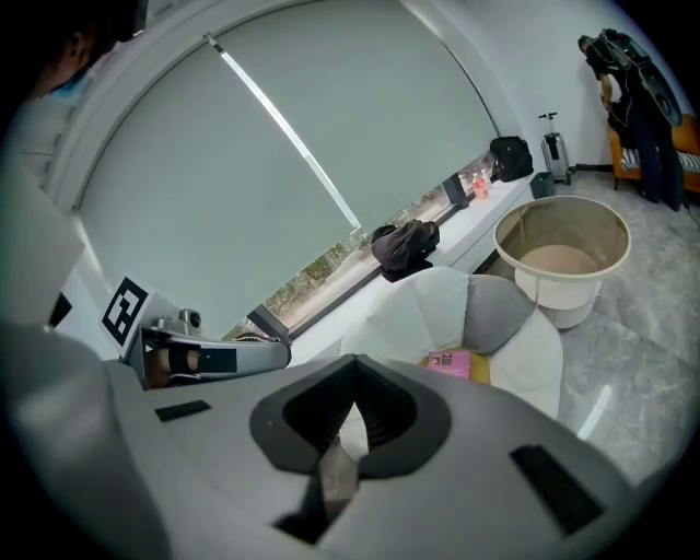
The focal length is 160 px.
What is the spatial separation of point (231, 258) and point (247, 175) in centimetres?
44.3

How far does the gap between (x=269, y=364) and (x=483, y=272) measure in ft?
4.357

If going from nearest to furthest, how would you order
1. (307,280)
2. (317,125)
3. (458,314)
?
(458,314) → (317,125) → (307,280)

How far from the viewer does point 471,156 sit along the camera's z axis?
945 mm

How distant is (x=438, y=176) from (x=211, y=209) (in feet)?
4.439

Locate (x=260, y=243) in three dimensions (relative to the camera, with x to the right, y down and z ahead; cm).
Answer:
(-49.5, -17.0, 78.5)

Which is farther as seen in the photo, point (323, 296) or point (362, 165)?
point (323, 296)

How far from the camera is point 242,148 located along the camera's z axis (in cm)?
61.1

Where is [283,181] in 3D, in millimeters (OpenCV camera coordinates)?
(-360, -478, 725)

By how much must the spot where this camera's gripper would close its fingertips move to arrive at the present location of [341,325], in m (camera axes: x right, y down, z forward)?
(-0.070, 0.231, 0.807)

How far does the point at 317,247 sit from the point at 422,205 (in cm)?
85.6

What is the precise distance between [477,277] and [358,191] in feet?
2.318

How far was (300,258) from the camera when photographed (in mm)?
863

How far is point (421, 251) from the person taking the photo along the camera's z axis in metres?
0.845

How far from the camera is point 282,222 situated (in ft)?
2.578

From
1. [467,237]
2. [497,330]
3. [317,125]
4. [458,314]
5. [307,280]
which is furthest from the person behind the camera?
[307,280]

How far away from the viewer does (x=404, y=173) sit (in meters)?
0.861

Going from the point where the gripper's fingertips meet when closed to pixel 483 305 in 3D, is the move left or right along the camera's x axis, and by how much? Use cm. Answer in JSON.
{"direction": "right", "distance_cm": 47.4}

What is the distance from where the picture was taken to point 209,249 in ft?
2.346

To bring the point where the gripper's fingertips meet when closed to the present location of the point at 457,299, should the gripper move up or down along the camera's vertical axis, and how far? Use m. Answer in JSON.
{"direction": "down", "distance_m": 0.040}

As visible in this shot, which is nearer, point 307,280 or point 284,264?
point 284,264

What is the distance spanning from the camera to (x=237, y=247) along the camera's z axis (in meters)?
0.758

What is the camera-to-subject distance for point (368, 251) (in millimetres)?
1179

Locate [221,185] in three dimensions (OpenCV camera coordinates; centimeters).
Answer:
(-68.5, -46.3, 64.1)

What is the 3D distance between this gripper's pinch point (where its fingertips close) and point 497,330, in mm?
635

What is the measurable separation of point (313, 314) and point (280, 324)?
0.253m

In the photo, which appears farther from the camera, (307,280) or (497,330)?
(307,280)
